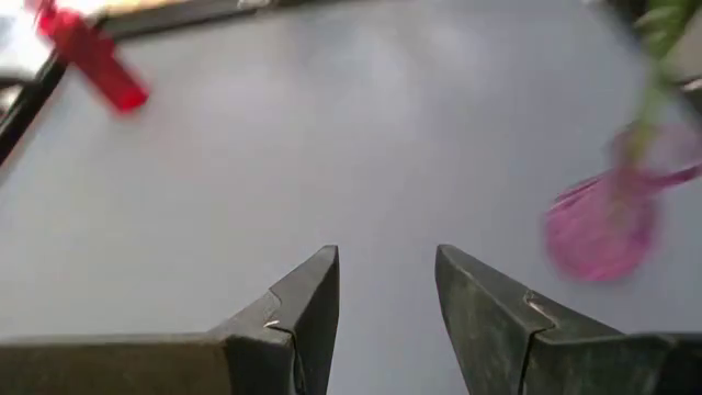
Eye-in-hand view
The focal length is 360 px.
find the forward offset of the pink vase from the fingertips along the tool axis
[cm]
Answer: 8cm
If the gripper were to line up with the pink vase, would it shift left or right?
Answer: right
